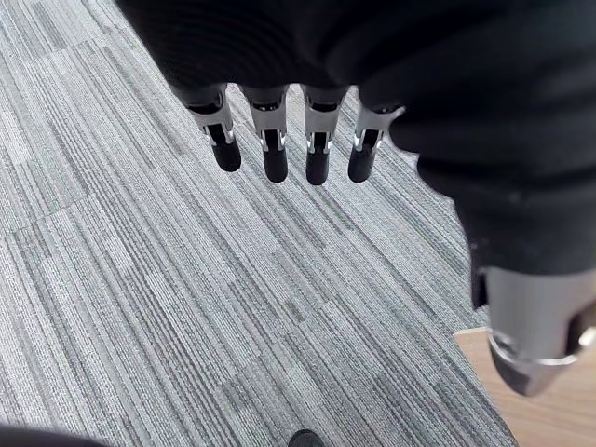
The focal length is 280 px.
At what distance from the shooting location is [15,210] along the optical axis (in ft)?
1.753

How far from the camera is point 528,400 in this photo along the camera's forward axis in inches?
14.71

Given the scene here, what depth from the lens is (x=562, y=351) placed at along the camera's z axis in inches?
2.16

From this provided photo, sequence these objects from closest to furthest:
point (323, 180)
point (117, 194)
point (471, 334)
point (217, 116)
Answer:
point (217, 116) → point (323, 180) → point (471, 334) → point (117, 194)

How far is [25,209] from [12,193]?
0.050 meters

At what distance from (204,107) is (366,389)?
20.19 inches

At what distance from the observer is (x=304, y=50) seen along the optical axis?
0.181ft

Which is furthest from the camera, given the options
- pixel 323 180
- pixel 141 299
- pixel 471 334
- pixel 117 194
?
pixel 117 194

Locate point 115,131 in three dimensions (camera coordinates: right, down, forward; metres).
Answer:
(-0.428, -0.223, 0.629)

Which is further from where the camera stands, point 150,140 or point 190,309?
point 150,140

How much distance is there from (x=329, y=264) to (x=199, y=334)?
0.268 m

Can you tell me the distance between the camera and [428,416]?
480 millimetres

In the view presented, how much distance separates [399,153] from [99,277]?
0.696m

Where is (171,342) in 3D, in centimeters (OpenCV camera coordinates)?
(-23.0, 18.8, 48.1)

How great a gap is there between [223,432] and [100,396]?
0.200 m

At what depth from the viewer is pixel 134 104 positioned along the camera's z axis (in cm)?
66.3

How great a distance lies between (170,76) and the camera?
0.075 metres

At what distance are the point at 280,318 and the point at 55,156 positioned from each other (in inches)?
22.69

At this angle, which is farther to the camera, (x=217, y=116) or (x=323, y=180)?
(x=323, y=180)

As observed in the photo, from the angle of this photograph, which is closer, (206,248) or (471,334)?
(471,334)

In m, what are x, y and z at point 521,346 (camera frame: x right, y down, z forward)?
(0.045, 0.024, 0.059)

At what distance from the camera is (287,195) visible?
618 millimetres

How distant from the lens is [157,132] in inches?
25.26
